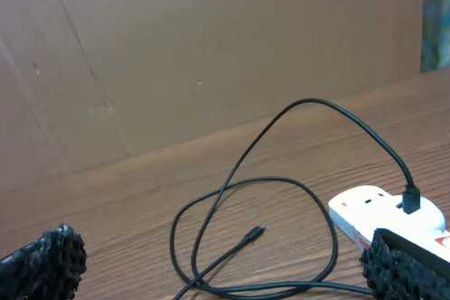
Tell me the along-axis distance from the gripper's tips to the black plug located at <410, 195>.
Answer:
Roughly 0.144 m
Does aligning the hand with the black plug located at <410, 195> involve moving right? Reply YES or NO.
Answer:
YES
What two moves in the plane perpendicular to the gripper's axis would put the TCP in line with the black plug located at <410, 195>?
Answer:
Right 0.161 m and down 0.085 m
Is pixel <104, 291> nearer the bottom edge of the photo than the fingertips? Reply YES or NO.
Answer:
YES
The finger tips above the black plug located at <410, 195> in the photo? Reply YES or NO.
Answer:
NO
